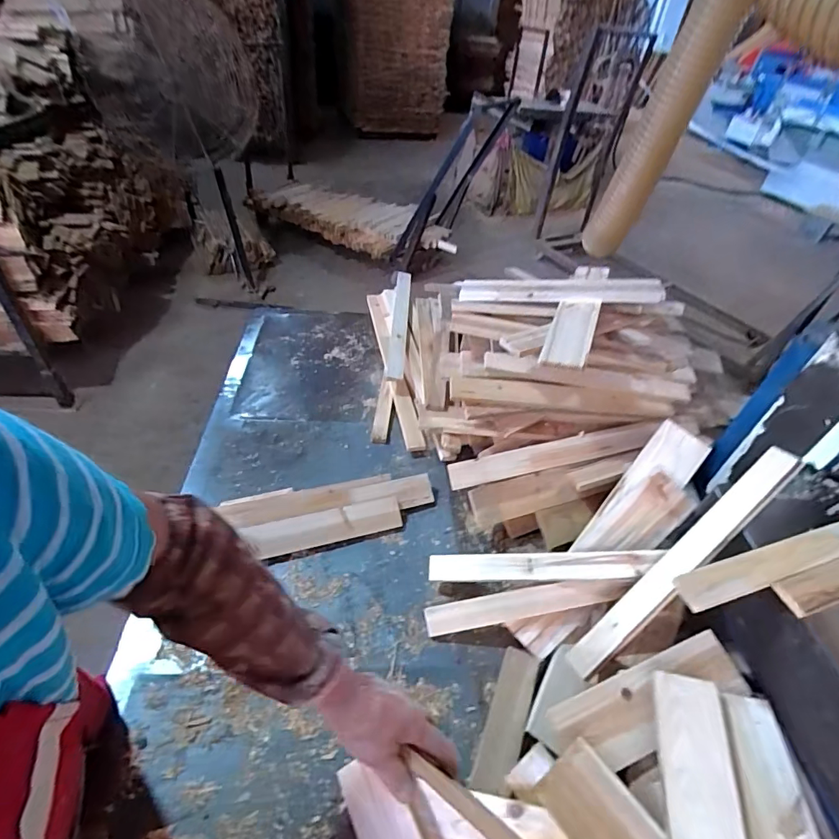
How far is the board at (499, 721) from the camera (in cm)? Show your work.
Endpoints: (524, 651), (486, 792)
Physical span: about 20.3 cm
Apparent span = sqrt((524 - 486)^2 + (792 - 651)^2) = 146 px
Focal length: about 460 px
Depth = focal length * physical span / apparent span = 460 * 20.3 / 146 = 64.0 cm
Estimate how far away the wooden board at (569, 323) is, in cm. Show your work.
Endpoints: (594, 266), (560, 366)
Physical span: about 20.7 cm
Apparent span = sqrt((594 - 560)^2 + (366 - 266)^2) = 106 px
Depth = focal length * physical span / apparent span = 460 * 20.7 / 106 = 89.8 cm
